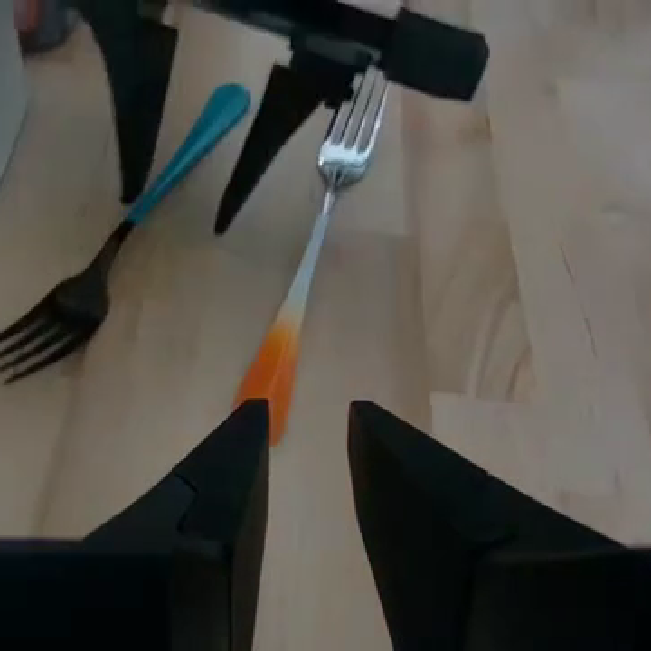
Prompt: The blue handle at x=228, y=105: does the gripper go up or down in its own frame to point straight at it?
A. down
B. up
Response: B

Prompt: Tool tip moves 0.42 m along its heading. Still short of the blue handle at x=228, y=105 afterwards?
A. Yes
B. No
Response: B

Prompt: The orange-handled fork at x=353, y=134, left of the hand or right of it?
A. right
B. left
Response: A

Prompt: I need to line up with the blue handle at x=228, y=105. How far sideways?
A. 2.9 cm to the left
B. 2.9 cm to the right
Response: A

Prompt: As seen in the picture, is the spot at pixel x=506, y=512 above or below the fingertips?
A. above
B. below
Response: B

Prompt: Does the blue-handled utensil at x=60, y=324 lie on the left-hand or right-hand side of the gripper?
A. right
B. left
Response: B

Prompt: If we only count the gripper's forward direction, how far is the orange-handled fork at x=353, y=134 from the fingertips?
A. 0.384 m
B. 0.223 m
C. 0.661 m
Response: B

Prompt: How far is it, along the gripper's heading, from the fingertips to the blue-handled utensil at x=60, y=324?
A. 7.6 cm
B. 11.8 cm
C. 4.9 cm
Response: B

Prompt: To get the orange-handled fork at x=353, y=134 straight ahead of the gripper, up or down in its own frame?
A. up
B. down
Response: A

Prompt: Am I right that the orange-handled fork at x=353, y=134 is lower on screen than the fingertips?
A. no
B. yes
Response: A

